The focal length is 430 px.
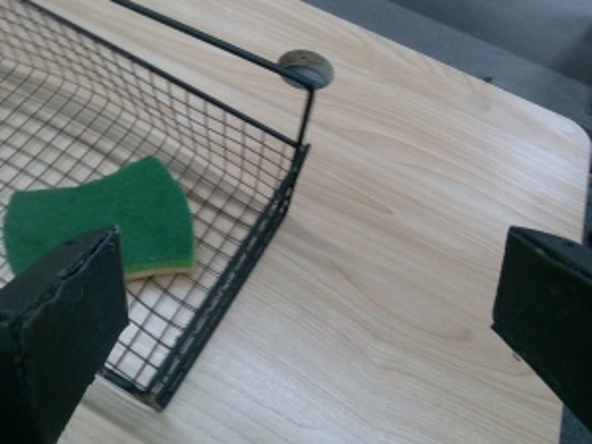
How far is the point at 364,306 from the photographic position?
270 millimetres

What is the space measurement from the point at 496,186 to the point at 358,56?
0.536 ft

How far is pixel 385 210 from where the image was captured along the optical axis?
1.013 ft

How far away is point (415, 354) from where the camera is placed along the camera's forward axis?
262 millimetres

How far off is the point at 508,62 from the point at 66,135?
4.739 ft

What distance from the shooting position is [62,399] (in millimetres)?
67

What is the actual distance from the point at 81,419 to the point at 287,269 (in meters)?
0.139

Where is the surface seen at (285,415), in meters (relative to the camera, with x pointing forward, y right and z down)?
(0.232, -0.006, 0.104)

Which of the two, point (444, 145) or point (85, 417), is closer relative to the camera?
point (85, 417)

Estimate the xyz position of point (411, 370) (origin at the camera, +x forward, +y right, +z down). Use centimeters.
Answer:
(25.6, 6.7, 8.7)

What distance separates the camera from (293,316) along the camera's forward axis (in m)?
0.259

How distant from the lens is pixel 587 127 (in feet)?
4.210

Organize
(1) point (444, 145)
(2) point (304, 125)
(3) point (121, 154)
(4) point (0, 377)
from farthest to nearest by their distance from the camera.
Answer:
(1) point (444, 145), (3) point (121, 154), (2) point (304, 125), (4) point (0, 377)

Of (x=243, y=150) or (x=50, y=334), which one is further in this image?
(x=243, y=150)

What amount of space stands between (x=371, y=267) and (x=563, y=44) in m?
1.599

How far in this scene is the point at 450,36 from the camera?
1.398m

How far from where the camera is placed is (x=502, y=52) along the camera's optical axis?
1.405 meters

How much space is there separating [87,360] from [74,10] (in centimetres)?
37.7

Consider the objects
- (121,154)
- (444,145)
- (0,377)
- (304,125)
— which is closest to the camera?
(0,377)

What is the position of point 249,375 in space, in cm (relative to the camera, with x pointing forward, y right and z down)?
(23.8, -2.6, 8.6)

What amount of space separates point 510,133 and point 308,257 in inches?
8.55

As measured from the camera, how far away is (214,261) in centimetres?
26.5

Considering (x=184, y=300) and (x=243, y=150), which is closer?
(x=184, y=300)
